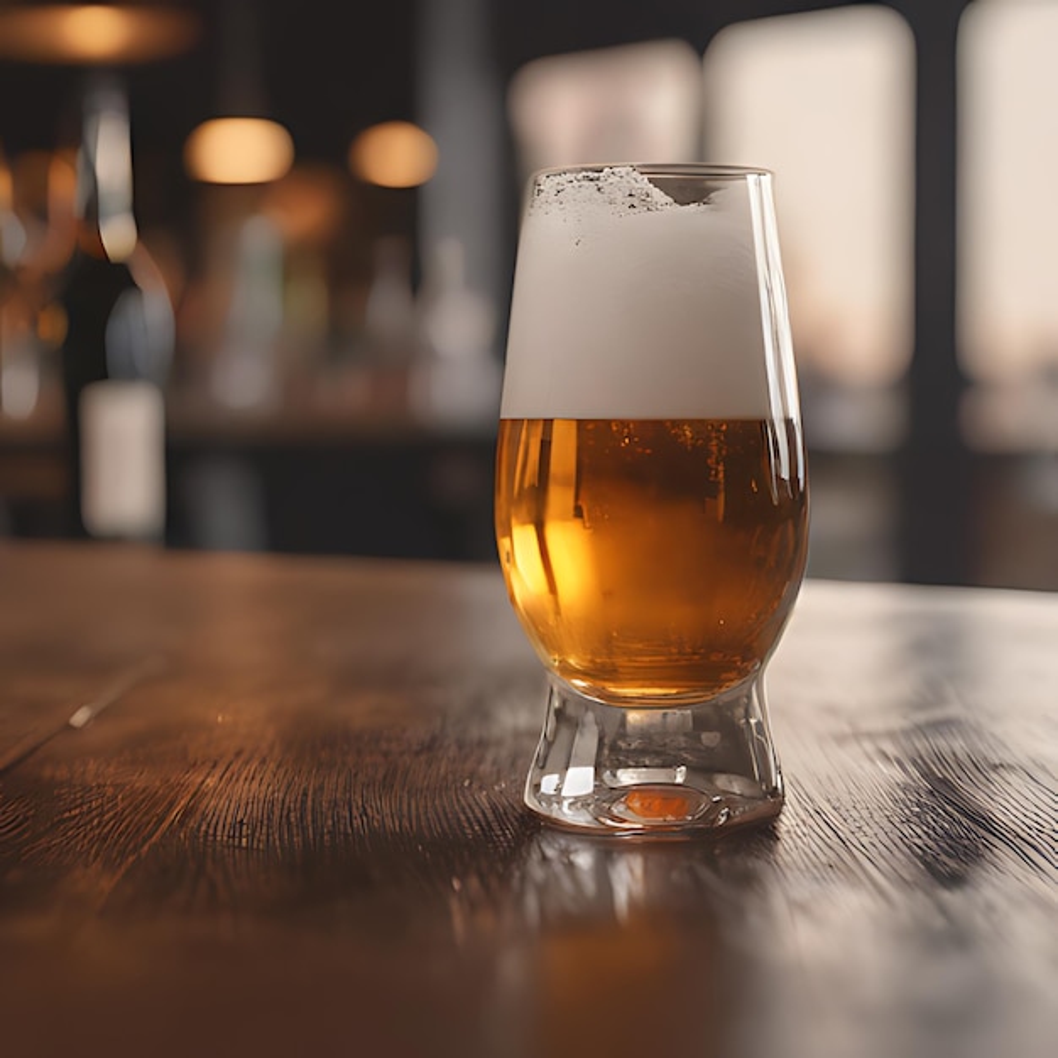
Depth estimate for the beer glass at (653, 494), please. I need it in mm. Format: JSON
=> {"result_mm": 488}
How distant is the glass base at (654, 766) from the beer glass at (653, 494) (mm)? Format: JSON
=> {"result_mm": 59}
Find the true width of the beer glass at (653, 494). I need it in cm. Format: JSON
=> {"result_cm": 6.6}
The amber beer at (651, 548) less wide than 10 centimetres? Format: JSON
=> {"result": true}
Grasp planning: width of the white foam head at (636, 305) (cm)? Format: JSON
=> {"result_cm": 5.5}
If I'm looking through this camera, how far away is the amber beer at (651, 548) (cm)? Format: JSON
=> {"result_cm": 48.6}
